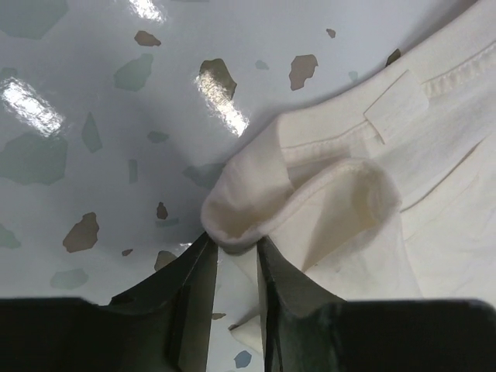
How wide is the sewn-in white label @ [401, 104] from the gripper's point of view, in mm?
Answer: 30 millimetres.
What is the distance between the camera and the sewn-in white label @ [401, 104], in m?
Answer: 0.152 metres.
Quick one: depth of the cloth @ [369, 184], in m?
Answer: 0.155 metres.
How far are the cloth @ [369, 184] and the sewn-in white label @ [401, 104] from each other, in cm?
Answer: 4.4 centimetres.
